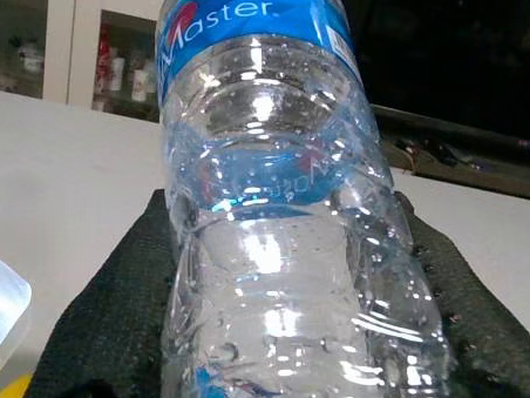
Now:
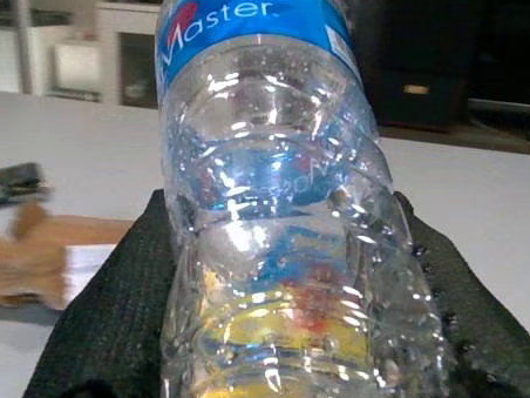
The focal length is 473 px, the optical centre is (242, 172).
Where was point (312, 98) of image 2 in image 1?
moved
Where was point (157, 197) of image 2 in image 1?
on the gripper
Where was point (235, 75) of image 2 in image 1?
moved
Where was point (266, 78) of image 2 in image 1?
moved
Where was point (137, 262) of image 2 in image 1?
on the gripper
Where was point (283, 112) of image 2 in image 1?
moved
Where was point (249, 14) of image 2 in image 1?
moved
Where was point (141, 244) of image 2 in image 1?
on the gripper
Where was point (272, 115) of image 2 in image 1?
moved
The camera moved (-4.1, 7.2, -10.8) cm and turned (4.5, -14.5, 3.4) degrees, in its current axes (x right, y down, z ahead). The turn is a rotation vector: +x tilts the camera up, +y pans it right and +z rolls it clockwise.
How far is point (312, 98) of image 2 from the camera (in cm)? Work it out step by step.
Match in image 1: it moved, so can't triangulate
Depth by eye ≈ 9.1 cm
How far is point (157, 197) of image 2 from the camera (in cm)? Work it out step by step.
Match in image 1: it moves with the camera, so can't triangulate
Depth by eye ≈ 9.5 cm
